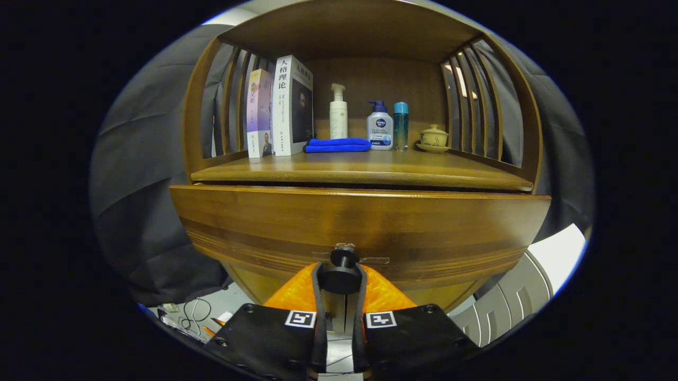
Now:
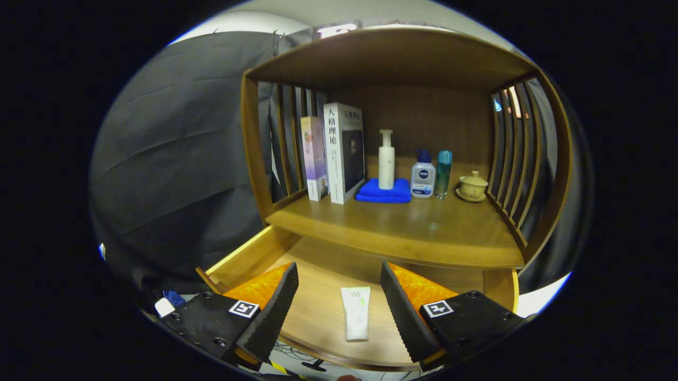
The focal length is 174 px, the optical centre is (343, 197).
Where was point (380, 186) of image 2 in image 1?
[333, 138]
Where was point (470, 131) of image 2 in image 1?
[423, 94]
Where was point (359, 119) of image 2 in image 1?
[310, 81]
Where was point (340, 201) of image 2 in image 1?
[286, 151]
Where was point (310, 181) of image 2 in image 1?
[251, 133]
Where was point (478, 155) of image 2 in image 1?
[432, 115]
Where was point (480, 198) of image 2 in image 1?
[444, 147]
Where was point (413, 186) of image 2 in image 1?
[370, 136]
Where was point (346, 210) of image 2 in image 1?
[293, 160]
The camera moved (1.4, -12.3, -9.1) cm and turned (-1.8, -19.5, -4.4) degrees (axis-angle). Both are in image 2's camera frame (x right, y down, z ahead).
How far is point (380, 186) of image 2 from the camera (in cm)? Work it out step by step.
Same point in image 1: (333, 138)
Lens distortion: too large to triangulate
Depth ≈ 45.2 cm
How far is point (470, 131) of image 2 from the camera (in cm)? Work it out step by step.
Same point in image 1: (423, 94)
Lens distortion: too large to triangulate
Depth ≈ 36.1 cm
